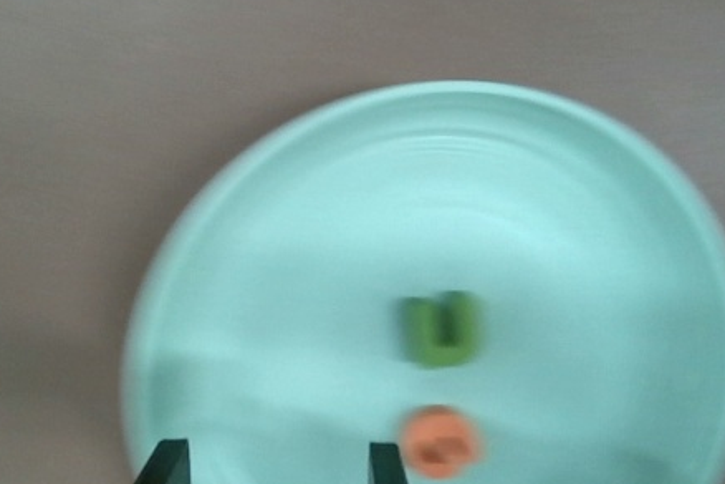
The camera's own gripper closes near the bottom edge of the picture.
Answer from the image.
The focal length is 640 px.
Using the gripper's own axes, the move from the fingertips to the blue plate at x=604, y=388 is eleven centimetres right, zero centimetres up and six centimetres forward.
